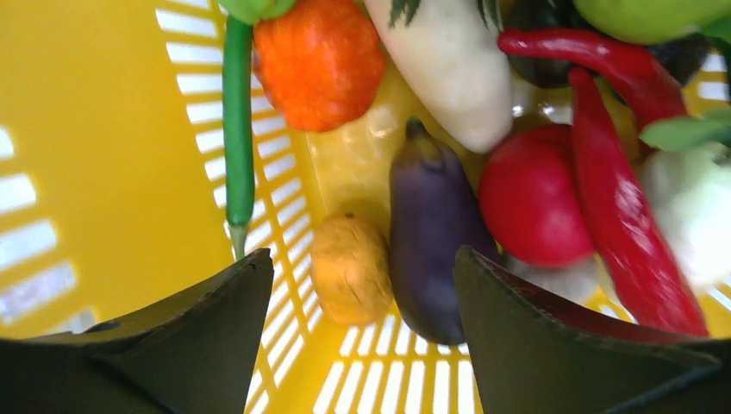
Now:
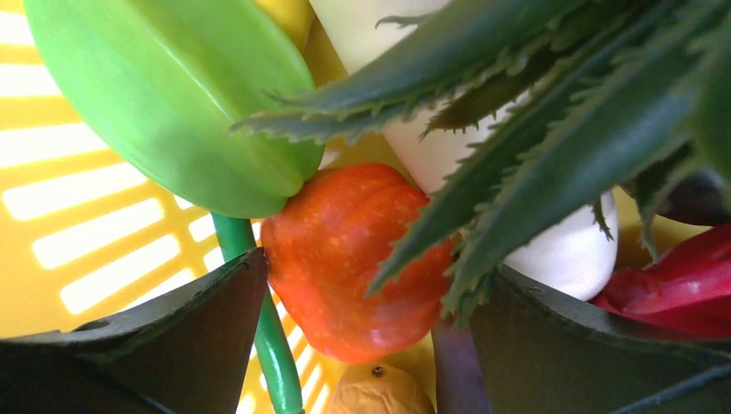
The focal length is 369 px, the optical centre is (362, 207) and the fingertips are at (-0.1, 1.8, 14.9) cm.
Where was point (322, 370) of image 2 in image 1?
[306, 202]
